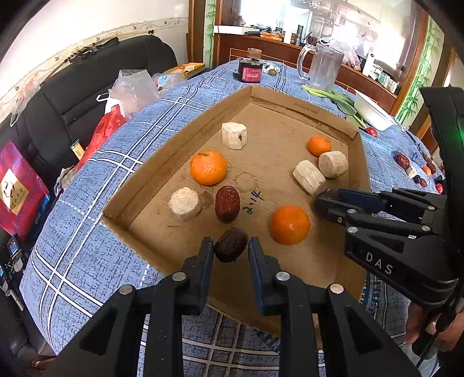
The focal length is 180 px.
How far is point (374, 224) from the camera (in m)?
0.086
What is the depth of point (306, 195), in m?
0.180
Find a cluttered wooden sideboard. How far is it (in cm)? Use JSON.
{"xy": [229, 46], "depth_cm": 88.6}
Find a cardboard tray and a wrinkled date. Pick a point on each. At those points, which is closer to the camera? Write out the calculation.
Cardboard tray: pixel (281, 122), depth: about 26.2 cm
Wrinkled date: pixel (228, 199), depth: about 14.8 cm
Depths: 14.8 < 26.2
Answer: wrinkled date
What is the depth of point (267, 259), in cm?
9.1
